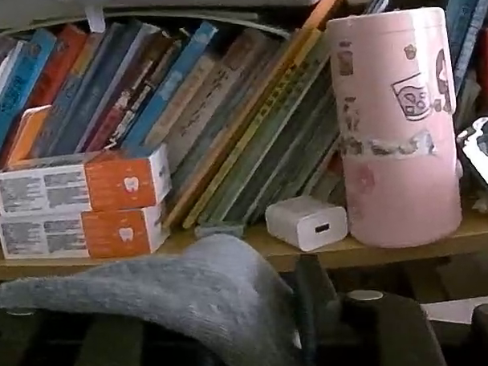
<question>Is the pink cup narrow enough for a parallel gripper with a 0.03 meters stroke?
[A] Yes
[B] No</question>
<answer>B</answer>
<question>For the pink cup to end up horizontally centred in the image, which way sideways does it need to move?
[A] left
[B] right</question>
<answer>A</answer>
